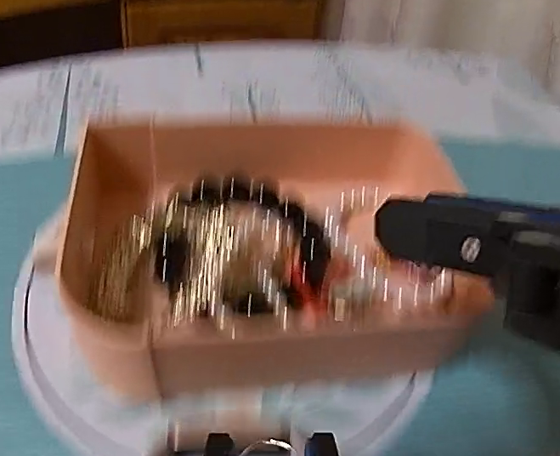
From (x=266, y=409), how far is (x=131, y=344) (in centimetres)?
6.4

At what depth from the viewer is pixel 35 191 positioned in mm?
276

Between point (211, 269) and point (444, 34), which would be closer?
point (211, 269)

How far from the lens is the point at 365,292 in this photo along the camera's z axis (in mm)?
230

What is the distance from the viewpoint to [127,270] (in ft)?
0.754

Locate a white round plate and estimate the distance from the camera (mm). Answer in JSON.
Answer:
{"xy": [43, 355], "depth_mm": 203}

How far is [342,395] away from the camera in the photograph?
0.203 m

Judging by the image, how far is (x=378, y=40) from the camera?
712 mm

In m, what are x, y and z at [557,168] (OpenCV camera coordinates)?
(0.204, -0.051, 0.349)

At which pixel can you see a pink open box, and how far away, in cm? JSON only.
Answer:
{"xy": [263, 152], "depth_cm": 27.3}

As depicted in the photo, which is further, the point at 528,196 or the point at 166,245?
the point at 528,196

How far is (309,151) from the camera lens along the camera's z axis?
276 millimetres

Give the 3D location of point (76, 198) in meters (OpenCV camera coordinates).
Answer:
(-0.084, -0.014, 0.206)

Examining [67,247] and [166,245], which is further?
[166,245]

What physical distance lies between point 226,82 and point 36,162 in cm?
15.0

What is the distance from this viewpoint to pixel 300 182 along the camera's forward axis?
0.945ft

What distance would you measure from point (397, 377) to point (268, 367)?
60 millimetres

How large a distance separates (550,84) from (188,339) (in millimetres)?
451

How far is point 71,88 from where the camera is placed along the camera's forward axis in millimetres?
360

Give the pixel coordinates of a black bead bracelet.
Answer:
[314,237]
